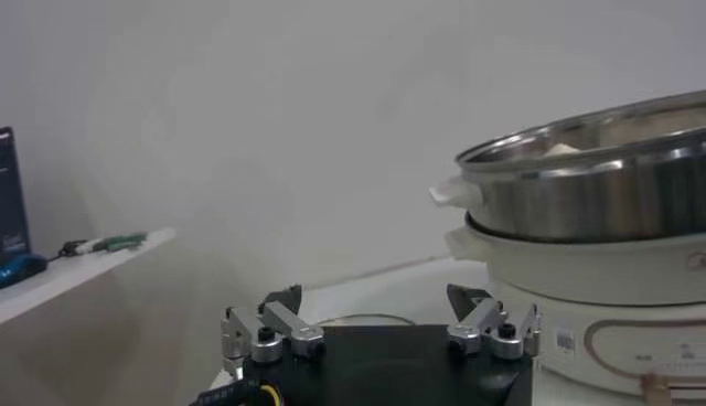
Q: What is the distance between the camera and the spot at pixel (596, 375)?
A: Approx. 11.6in
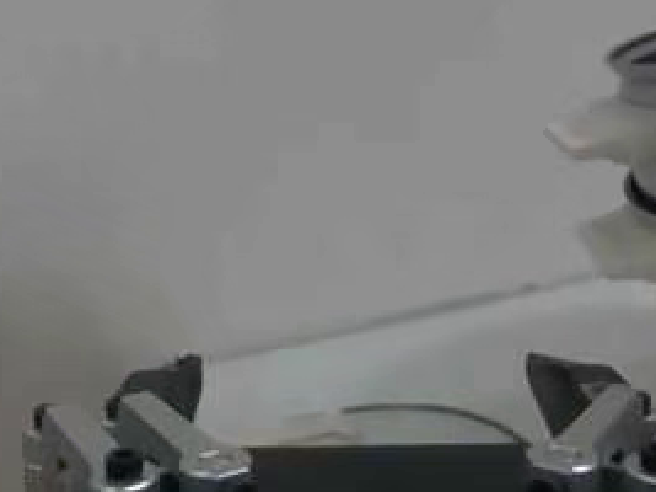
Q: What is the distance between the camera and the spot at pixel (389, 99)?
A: Approx. 27.9in
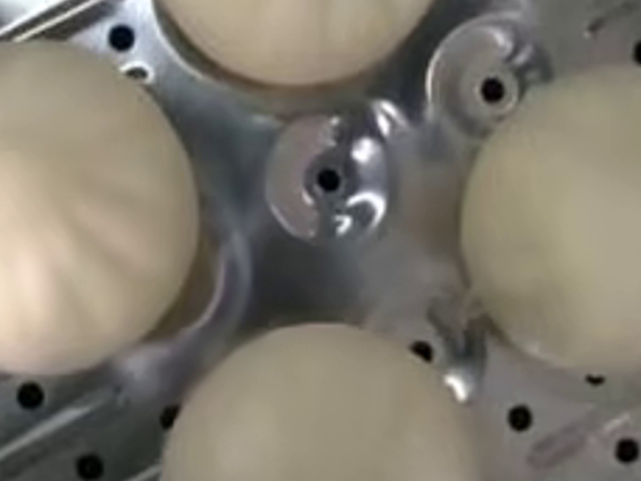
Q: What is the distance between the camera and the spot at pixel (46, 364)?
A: Approx. 7.7in
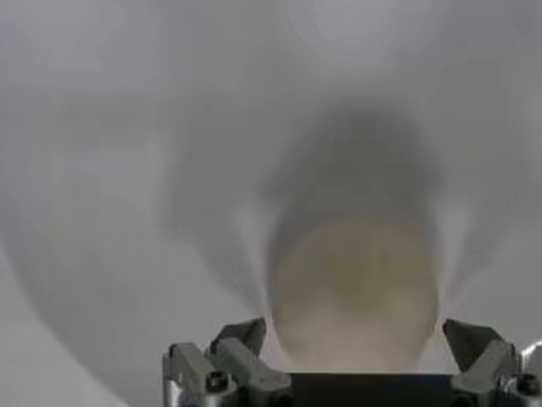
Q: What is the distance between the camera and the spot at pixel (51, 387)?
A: Approx. 9.9in
